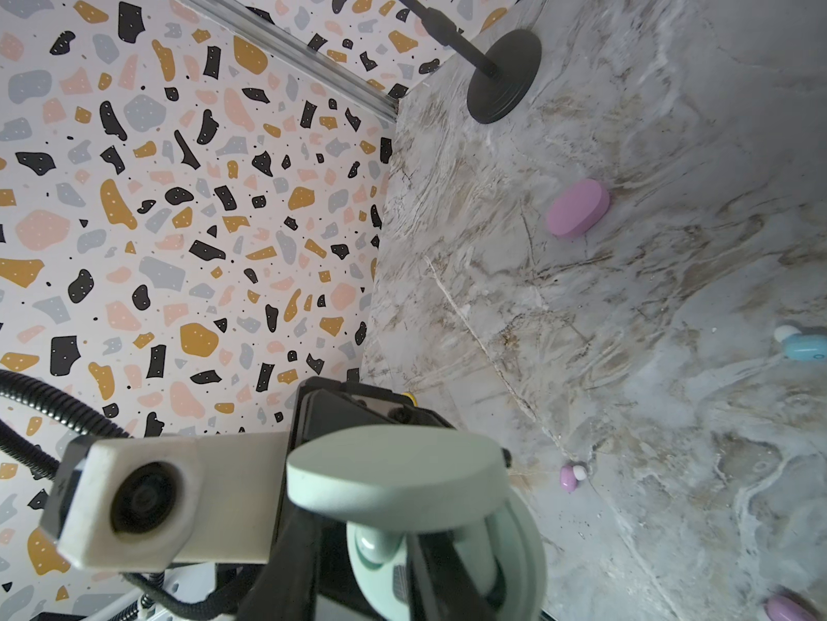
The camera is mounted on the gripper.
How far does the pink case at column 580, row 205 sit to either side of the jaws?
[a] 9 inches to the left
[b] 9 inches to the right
b
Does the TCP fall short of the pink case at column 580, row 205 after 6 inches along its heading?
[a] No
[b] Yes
b
